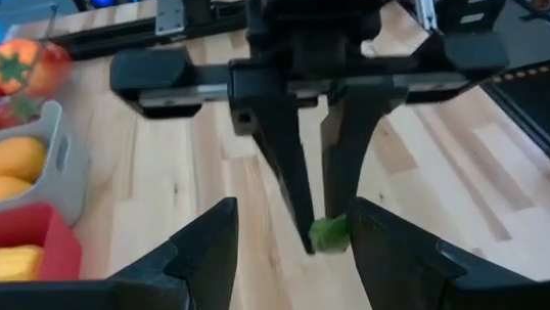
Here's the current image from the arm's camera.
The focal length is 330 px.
Prompt: How far is pixel x=164, y=270 from where the picture was taken? No need to be exact.
Response: 0.06 meters

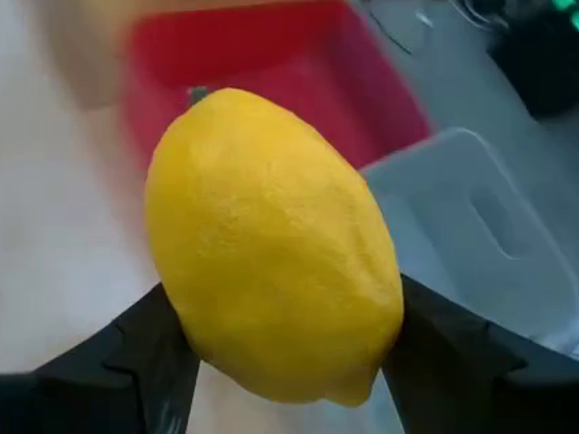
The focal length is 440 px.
Prompt: How far is pixel x=289, y=312 from where the picture was taken? No need to be exact.
Response: 0.08 meters

